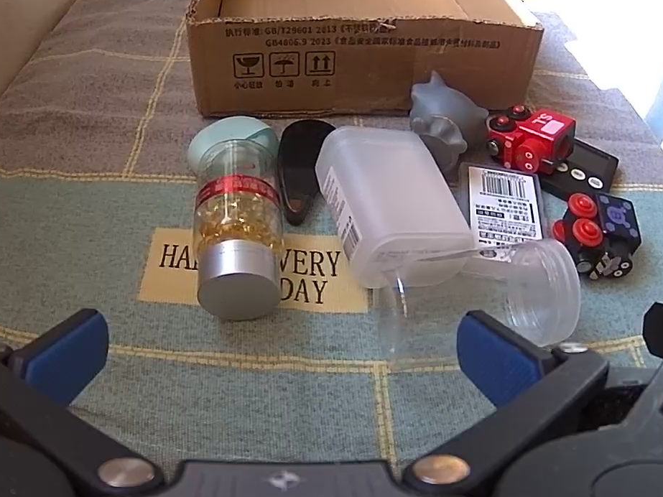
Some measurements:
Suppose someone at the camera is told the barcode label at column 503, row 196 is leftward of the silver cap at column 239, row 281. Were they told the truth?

No

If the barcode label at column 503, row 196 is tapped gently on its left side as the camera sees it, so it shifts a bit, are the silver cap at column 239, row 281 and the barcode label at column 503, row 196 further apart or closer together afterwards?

Further apart

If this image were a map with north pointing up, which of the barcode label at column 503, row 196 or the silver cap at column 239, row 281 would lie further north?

The barcode label

